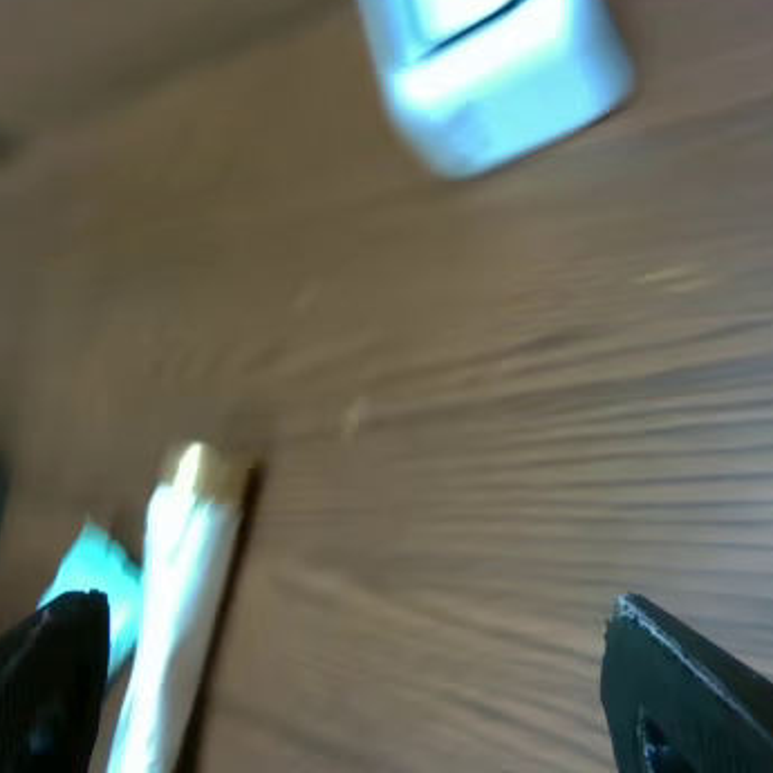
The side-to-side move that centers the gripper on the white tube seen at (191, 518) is 3.4in left.
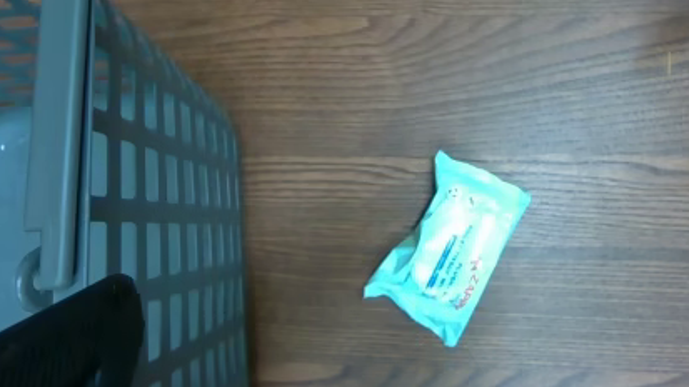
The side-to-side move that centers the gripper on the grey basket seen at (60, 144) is 4.4in left.
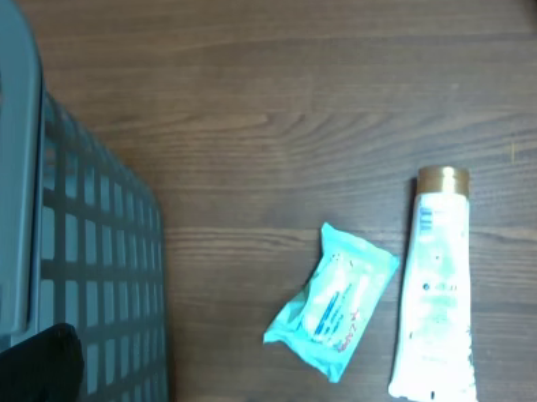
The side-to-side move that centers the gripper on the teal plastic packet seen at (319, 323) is 0.4in right.
